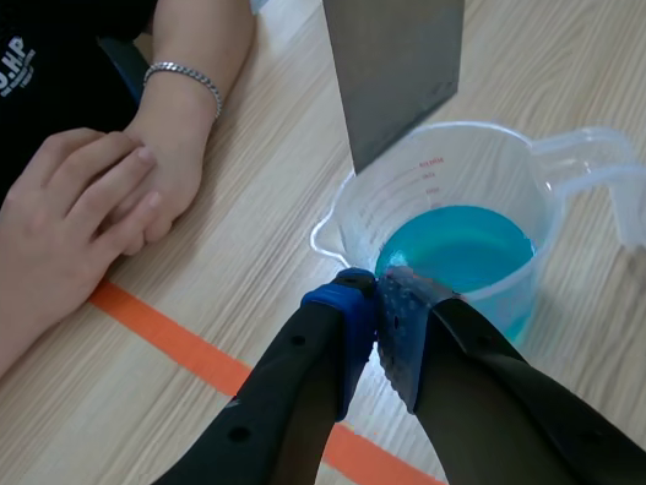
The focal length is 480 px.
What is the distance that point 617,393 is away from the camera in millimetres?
208

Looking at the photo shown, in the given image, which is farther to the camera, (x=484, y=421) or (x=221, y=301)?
(x=221, y=301)

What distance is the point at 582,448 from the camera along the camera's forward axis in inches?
2.39

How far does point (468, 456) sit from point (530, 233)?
160 mm

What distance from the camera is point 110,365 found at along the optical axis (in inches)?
12.34

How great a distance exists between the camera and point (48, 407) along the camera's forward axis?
311mm

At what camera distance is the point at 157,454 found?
0.266 m

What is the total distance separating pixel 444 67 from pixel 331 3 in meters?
0.050

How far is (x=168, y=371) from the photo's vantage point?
296 millimetres

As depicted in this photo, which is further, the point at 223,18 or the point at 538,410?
the point at 223,18

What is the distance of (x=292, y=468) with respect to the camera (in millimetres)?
71

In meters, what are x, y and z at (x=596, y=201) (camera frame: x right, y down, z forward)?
(0.153, -0.023, 0.264)

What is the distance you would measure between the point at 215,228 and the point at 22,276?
12.7 cm

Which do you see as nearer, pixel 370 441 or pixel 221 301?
pixel 370 441

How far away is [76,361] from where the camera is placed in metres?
0.324

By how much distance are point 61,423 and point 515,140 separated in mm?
307

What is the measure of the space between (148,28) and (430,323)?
511 millimetres

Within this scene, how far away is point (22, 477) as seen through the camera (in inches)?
11.29

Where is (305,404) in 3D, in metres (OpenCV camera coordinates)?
(-0.003, 0.027, 0.078)

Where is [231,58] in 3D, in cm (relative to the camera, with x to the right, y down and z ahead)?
(-8.0, -16.2, 43.3)

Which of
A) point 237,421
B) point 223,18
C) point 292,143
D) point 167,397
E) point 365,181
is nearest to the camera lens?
point 237,421

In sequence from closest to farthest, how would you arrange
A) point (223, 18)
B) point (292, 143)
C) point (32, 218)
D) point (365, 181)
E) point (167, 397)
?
point (365, 181), point (167, 397), point (32, 218), point (292, 143), point (223, 18)

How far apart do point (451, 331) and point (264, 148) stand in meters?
0.316
